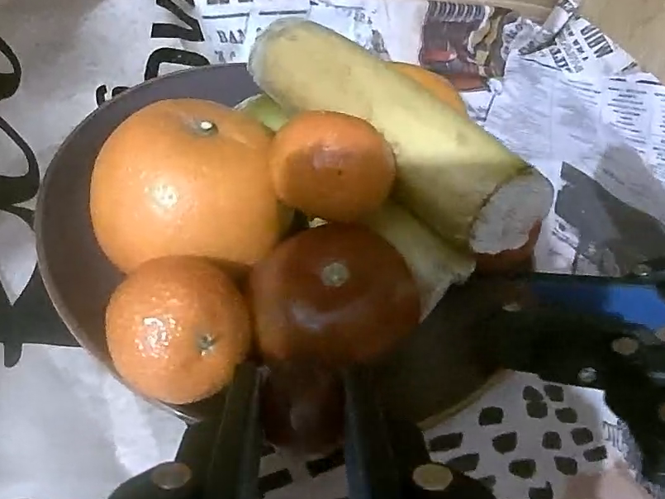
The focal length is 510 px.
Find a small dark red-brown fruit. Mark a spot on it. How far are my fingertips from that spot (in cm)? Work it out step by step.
Where the fingertips would meet: at (303, 382), depth ≈ 13.1 cm
Small dark red-brown fruit: at (334, 297), depth ≈ 12.8 cm
Ahead = object depth - fingertip depth = 12.8 - 13.1 = -0.3 cm
Right of the fingertips ≈ 0.8 cm
Down from the fingertips ≈ -2.3 cm
Distance = √(ahead² + right² + down²) = √((-0.3)² + 0.8² + (-2.3)²) = 2.5 cm
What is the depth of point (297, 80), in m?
0.16
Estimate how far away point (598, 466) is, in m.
0.15
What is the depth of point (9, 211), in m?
0.18
